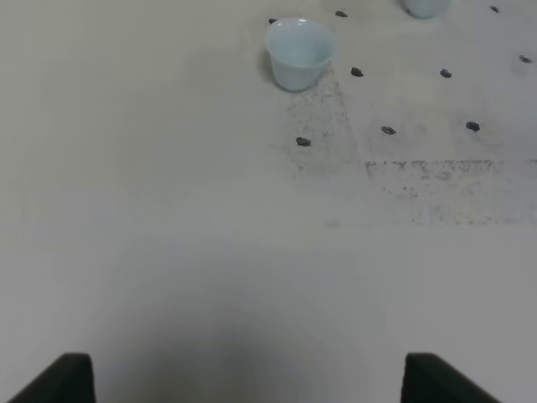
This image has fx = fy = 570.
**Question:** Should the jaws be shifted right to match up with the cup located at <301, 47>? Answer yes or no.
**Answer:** Yes

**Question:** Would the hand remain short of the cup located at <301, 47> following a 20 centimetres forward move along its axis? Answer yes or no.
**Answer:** Yes

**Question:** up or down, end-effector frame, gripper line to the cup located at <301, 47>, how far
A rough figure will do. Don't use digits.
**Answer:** Up: three centimetres

